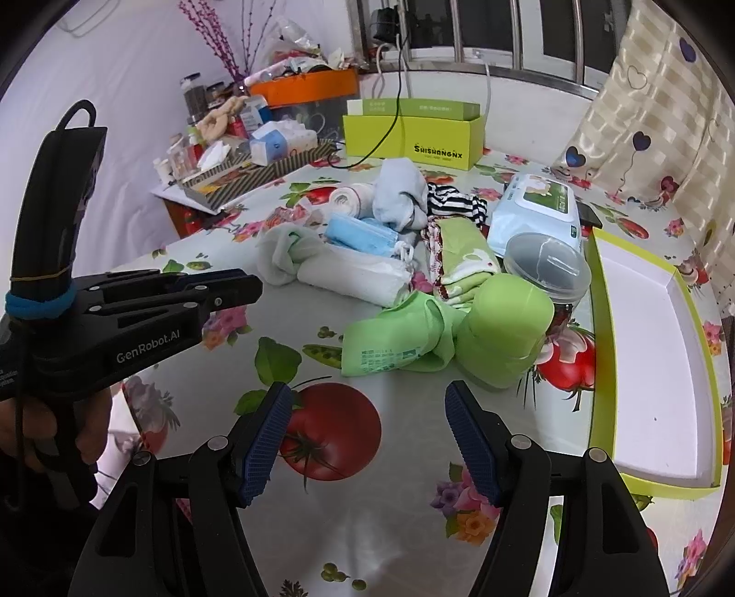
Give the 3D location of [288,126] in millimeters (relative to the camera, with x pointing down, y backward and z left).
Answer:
(-445, -554, 188)

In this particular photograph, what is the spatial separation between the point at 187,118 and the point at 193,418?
1.135 m

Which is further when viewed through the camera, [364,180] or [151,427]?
[364,180]

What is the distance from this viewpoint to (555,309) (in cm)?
16.0

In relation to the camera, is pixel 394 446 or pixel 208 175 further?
pixel 208 175

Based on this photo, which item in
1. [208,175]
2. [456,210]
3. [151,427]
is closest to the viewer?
[151,427]

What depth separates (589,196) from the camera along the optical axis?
38.7 cm

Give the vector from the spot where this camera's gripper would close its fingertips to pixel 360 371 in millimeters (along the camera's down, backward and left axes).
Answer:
(4, -59, 5)

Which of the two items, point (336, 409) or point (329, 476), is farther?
point (336, 409)

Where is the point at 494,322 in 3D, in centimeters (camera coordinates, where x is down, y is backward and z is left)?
(0.5, -13.8, -6.7)

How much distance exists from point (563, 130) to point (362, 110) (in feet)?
1.406

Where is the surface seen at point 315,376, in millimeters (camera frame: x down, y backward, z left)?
(46, -195, 36)

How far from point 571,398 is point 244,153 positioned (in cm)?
84.4

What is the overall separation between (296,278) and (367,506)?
0.208 m

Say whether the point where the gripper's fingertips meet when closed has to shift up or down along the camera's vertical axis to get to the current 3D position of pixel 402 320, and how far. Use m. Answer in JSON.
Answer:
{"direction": "up", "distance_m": 0.030}

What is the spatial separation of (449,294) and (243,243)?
272 mm

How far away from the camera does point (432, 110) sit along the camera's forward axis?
395 mm

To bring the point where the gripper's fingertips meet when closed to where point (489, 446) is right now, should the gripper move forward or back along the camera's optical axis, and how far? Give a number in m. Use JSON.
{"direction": "back", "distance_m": 0.055}

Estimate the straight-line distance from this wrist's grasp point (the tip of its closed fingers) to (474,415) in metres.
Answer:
0.054

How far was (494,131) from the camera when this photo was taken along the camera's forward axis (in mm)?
502

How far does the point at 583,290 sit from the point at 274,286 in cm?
26.4

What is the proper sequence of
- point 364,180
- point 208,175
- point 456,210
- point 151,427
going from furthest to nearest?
point 208,175
point 364,180
point 456,210
point 151,427

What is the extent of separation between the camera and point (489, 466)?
0.224ft

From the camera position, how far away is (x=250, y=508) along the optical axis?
0.430 feet

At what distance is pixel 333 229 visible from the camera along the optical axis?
0.287 metres

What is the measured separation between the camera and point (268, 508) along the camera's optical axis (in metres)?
0.131

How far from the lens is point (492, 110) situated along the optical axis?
1.540ft
